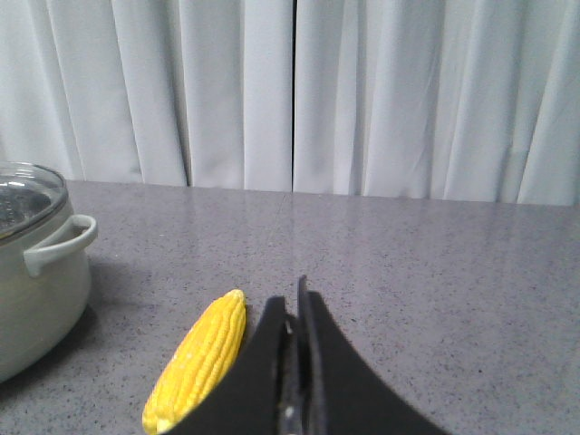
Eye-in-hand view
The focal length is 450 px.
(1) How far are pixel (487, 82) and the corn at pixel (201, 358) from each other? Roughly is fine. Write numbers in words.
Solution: five hundred ninety-three millimetres
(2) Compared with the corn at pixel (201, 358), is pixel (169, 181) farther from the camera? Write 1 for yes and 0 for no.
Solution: 1
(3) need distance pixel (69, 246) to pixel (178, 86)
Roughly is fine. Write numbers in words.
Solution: four hundred eighty millimetres
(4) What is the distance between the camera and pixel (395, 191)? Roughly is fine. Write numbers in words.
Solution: seven hundred eighty-two millimetres
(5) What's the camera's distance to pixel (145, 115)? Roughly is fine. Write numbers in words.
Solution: seven hundred ninety millimetres
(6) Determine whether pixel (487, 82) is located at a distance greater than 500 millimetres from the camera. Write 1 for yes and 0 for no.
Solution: 1
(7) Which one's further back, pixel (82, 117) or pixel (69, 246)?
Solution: pixel (82, 117)
